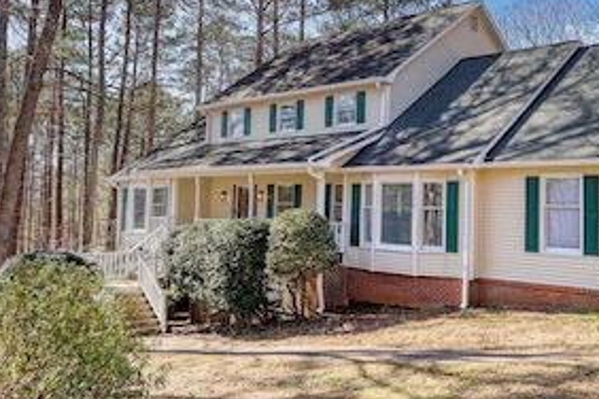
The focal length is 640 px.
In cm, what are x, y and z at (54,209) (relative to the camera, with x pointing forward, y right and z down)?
(3106, -1024, 31)

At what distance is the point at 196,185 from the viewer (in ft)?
67.3

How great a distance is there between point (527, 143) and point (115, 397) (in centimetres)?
896

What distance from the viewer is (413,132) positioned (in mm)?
15581

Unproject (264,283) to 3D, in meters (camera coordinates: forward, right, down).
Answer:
(13.49, -0.59, 1.67)

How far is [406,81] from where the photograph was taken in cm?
1719

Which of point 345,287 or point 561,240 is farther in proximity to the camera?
point 345,287

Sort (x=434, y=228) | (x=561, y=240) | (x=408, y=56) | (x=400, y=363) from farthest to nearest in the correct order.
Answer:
1. (x=408, y=56)
2. (x=434, y=228)
3. (x=561, y=240)
4. (x=400, y=363)

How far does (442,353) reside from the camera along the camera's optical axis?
8825 mm

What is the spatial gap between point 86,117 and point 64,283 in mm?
24824

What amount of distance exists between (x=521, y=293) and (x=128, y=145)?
23.5m

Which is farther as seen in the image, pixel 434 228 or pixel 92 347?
pixel 434 228

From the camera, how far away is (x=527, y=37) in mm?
30319

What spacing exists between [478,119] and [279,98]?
746 cm

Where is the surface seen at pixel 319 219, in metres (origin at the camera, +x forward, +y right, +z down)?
(13.41, 0.49, 0.40)

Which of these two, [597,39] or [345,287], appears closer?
[345,287]

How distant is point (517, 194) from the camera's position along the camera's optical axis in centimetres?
1245

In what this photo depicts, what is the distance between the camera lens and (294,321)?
13697 mm

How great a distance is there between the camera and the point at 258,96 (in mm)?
20919

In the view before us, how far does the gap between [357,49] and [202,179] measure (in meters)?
6.65

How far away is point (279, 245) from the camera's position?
13.1m

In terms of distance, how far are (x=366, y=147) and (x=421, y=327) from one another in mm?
5869

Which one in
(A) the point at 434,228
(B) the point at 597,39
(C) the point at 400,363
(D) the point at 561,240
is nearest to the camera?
(C) the point at 400,363
